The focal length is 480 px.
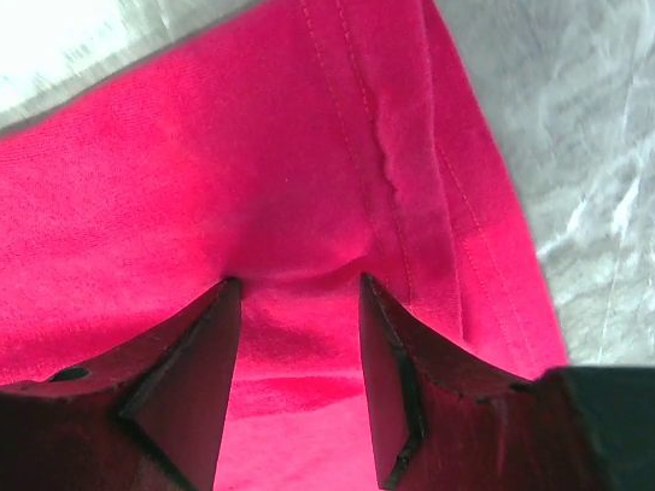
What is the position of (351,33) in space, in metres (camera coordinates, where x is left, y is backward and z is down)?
(-0.005, -0.106, -0.049)

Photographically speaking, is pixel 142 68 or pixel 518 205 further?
pixel 518 205

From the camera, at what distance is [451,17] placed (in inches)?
4.29

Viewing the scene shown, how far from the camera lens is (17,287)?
5.32 inches

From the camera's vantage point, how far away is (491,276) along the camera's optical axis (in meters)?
0.160

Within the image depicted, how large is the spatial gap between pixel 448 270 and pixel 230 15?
0.097m

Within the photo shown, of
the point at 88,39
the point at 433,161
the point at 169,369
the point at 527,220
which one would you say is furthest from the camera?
the point at 527,220

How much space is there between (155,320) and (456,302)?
0.098 metres

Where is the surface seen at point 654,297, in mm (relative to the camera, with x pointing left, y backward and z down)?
(-124, -182, 20)

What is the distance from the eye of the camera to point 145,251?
0.134m

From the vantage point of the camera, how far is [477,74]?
118mm

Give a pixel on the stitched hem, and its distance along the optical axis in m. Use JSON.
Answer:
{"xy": [450, 182], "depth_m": 0.135}

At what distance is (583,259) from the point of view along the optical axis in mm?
165

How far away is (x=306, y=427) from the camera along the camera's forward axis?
0.203 metres

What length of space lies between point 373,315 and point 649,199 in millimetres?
104

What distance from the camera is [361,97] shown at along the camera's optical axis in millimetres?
116

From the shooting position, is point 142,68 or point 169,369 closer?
point 169,369

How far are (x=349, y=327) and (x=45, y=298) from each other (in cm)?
9.5
